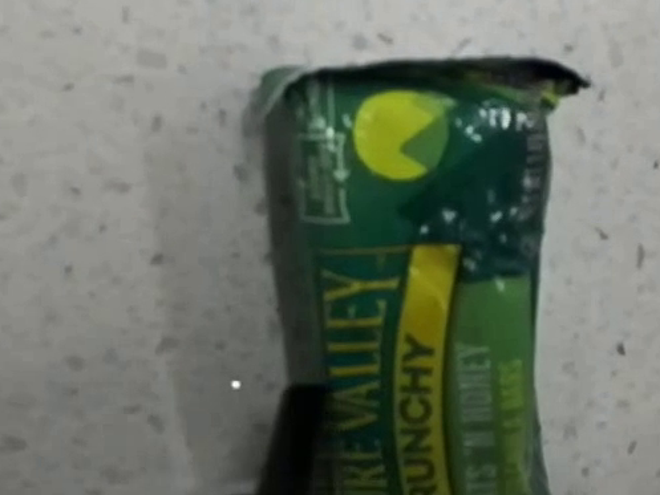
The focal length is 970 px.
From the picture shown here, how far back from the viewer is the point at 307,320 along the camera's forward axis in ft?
0.582

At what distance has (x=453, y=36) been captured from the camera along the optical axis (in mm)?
167

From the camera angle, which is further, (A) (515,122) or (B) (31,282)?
(B) (31,282)

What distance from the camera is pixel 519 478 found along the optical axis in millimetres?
158

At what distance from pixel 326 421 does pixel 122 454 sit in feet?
0.165

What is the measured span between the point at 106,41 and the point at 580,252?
0.091 meters

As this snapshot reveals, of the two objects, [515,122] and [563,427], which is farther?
[563,427]

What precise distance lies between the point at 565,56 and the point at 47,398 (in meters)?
0.111

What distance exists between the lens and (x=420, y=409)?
0.156 metres

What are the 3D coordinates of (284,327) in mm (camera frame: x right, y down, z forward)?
(-8, 15, 178)

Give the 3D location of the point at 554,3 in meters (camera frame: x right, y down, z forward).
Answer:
(0.039, -0.042, 0.166)

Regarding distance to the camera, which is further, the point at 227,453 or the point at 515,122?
the point at 227,453

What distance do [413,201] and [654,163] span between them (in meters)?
0.053

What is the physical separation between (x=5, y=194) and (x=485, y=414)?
3.52 inches

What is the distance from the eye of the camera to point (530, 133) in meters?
0.147

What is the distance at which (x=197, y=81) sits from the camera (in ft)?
0.551

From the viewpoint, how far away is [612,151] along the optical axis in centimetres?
17.3

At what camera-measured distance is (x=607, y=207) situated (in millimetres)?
175

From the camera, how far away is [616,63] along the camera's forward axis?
0.169 metres

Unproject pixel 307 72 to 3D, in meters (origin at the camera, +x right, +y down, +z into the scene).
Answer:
(-0.003, -0.027, 0.153)
